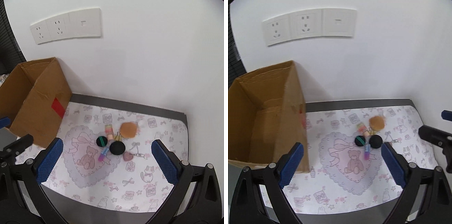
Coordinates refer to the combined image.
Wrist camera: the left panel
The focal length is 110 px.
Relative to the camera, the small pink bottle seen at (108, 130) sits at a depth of 389 mm.
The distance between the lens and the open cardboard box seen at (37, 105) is 259 mm.
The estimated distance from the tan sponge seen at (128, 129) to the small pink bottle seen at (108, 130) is 74 mm.
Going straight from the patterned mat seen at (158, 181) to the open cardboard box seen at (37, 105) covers 483 mm.
